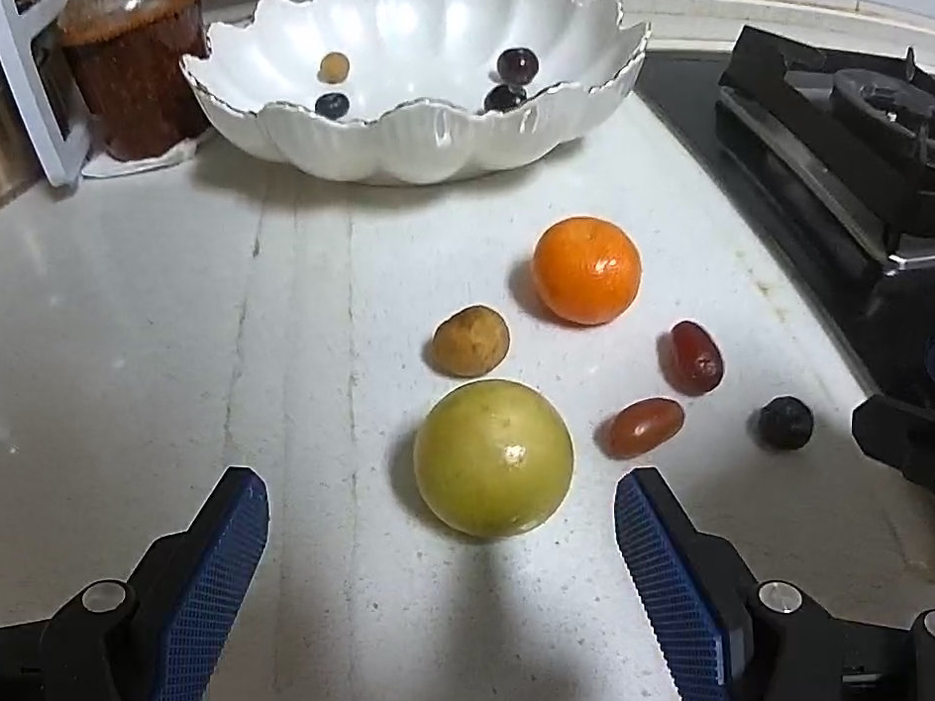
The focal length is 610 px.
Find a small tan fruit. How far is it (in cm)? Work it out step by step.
Position in the image: (470, 342)
Opposite edges: (434, 370), (504, 319)
Size in the image = √((504 − 434)² + (370 − 319)²) = 87 px
Actual size ≈ 3.3 cm
Distance = focal length × actual size ÷ size in the image = 610 × 3.3 ÷ 87 = 23.1 cm
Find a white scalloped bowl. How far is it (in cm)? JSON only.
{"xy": [429, 142], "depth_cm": 26.5}
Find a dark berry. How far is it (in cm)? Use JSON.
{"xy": [785, 424], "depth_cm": 19.3}
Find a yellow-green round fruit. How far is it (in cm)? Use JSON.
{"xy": [493, 460], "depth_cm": 16.2}
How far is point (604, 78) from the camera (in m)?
0.354
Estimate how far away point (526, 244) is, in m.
0.290
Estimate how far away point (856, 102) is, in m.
0.299
